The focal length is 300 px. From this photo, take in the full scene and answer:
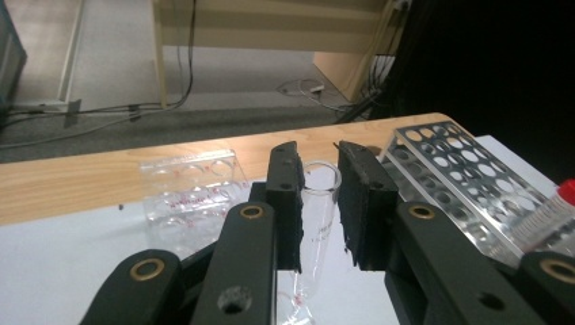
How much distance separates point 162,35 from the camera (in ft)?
4.172

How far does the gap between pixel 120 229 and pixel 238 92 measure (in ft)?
5.215

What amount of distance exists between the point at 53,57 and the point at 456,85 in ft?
6.863

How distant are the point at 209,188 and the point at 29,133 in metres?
1.421

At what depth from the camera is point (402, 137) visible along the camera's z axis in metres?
0.338

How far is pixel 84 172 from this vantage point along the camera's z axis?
324 mm

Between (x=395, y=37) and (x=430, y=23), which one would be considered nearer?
(x=430, y=23)

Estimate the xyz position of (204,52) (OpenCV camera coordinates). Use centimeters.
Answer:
(-59.1, -78.8, 208.9)

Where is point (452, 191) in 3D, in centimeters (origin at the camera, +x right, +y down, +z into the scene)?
(16.3, 2.9, 28.9)

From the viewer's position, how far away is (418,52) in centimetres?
131.7

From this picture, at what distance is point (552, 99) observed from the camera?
88.5cm

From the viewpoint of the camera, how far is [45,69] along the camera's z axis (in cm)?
156.1

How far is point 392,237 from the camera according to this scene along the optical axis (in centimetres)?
7.8

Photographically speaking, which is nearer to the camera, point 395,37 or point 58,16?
point 395,37

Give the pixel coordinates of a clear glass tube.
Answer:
(312, 224)

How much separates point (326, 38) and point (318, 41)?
0.049 metres

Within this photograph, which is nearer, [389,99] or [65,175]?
[65,175]

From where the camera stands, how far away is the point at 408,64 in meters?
1.348
